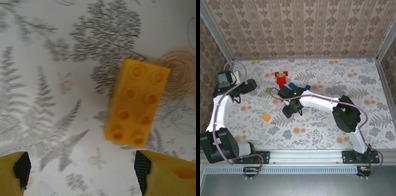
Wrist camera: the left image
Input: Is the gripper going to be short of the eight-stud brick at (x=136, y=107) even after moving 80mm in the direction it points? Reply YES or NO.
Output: NO
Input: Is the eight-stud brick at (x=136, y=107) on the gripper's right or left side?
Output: right
